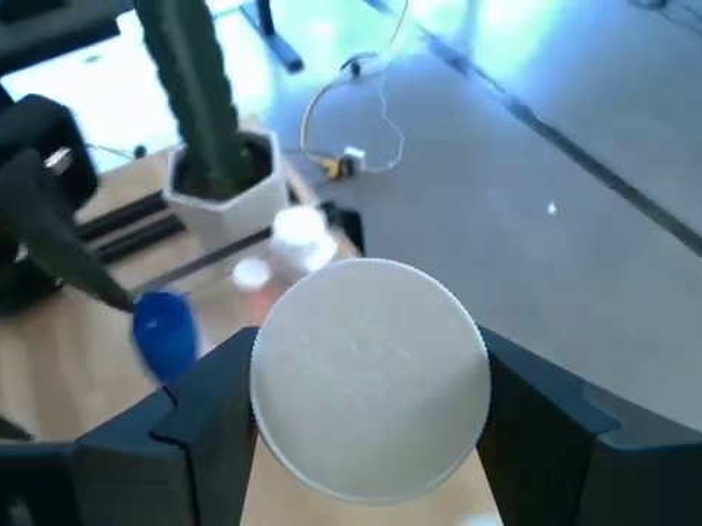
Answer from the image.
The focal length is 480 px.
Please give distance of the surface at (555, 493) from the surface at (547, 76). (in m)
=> 2.47 meters
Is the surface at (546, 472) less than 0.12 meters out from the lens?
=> yes
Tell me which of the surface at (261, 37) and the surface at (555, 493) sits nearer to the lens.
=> the surface at (555, 493)
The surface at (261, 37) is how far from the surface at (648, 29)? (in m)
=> 1.91 meters
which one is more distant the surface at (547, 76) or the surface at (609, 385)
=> the surface at (547, 76)
